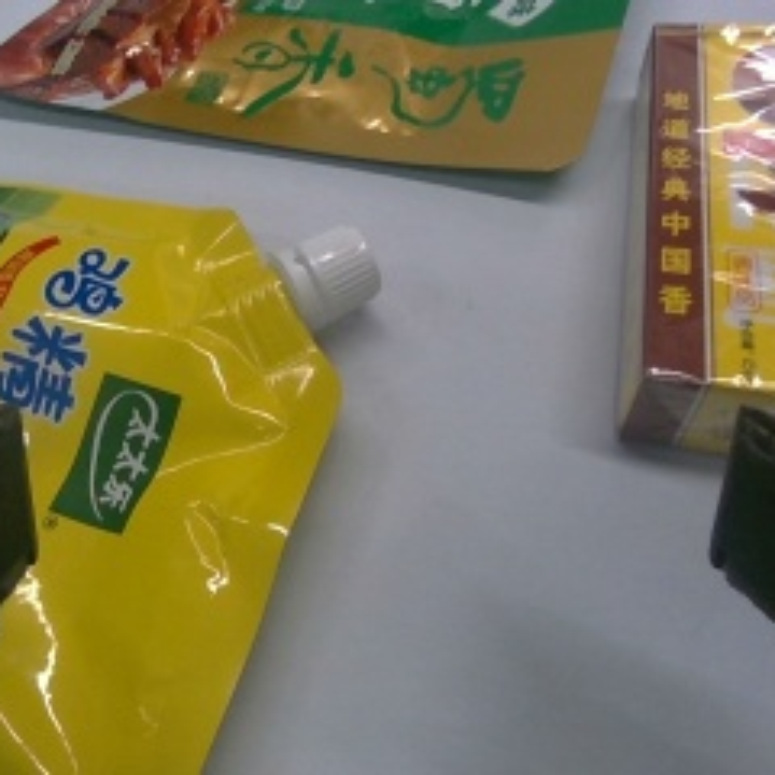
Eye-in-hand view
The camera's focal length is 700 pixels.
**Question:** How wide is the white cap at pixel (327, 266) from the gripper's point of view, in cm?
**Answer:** About 2.2 cm across.

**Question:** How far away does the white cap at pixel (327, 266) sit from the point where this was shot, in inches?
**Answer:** The depth is 6.4 in.

